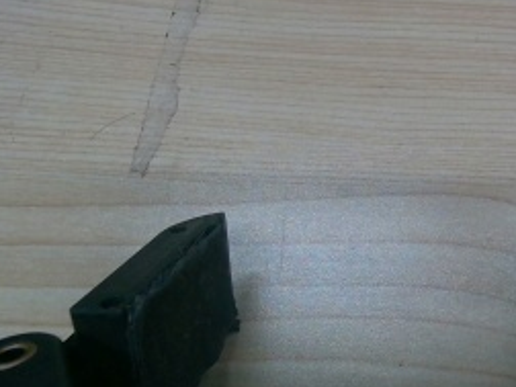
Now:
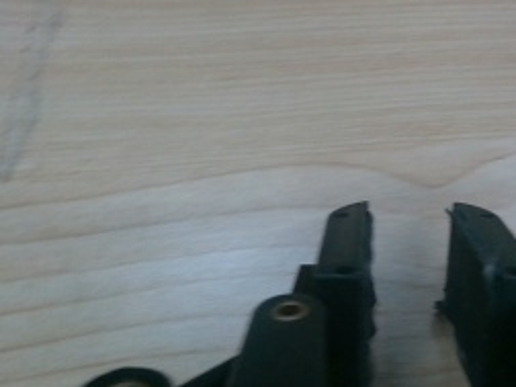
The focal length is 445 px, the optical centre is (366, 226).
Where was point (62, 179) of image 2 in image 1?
[199, 179]
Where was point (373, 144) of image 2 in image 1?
out of view
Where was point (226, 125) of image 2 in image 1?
[375, 140]
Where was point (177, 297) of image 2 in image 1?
[320, 332]
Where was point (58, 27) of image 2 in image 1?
[199, 14]
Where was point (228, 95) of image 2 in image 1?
[377, 105]
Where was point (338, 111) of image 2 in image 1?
[499, 138]
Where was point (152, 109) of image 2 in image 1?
[295, 112]
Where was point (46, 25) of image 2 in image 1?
[187, 10]
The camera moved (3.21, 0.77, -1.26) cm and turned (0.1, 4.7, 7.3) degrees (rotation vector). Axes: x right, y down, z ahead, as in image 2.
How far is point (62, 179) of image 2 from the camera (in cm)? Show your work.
Match in image 1: (199, 179)
Lens distortion: small
With the camera's turn undone = (199, 179) rotated by (-0.1, -4.7, -7.3) degrees = (151, 203)
Disparity in x = 151 - 62 = 89 px
Pixels from centre = 151 - 366 = -215 px
Depth = (focal length * move right - pixels from centre * move ahead) / disparity = (445 * 3.21 - (-215) * (-1.26)) / 89 = (1428.45 - 270.9) / 89 = 1157.55 / 89 = 13.0 cm
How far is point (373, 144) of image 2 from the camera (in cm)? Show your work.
Match in image 1: out of view, so can't triangulate
Estimated depth ≈ 13.3 cm
